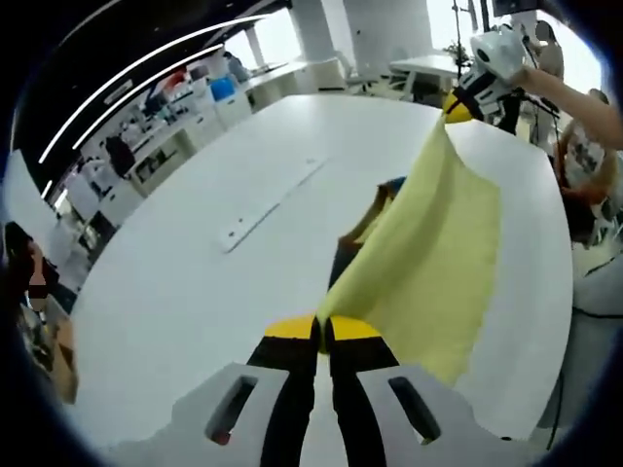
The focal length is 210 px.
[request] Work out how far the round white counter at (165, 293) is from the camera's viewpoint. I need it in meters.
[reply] The camera is 0.295 meters from the round white counter at (165, 293).
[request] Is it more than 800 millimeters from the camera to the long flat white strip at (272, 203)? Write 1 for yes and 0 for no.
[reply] 0
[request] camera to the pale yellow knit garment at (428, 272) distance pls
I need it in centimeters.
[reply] About 21.5 centimeters.
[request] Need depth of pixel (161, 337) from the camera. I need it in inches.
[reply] Around 9.4 inches.
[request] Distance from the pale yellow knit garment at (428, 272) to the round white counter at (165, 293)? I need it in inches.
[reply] Around 17.0 inches.
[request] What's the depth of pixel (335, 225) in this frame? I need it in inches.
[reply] Approximately 12.3 inches.
